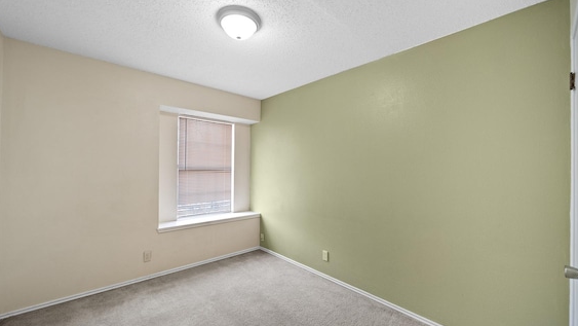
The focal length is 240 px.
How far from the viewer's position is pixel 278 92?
3691mm

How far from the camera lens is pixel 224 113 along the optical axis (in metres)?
3.64

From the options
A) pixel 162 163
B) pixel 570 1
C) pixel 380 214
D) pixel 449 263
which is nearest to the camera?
pixel 570 1

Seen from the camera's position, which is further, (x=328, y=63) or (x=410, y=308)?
(x=328, y=63)

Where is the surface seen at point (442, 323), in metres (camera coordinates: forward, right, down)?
(2.07, 1.30, 1.36)

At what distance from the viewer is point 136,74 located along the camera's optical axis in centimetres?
285

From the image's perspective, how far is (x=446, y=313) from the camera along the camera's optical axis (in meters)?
2.05

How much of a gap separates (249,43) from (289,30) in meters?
0.42

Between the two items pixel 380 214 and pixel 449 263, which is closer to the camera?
pixel 449 263

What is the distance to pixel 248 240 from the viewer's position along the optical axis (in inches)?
154

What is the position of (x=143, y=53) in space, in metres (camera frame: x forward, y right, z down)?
(2.47, -1.48, -1.10)

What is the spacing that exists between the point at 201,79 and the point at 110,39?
1099 mm

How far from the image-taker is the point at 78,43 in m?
2.26

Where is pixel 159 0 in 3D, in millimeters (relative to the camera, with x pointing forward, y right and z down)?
(1685, -893, -1114)

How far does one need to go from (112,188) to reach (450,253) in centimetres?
340

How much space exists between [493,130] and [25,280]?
4.18 meters

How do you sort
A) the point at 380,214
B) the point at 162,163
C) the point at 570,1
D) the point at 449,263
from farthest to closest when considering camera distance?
the point at 162,163
the point at 380,214
the point at 449,263
the point at 570,1

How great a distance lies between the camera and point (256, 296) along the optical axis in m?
2.55

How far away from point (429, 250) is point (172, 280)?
2.80 m

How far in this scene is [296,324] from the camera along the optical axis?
2118mm

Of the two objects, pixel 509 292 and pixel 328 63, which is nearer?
pixel 509 292

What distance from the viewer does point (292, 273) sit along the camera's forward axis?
3.15 meters

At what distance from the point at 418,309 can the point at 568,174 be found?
1.53 m
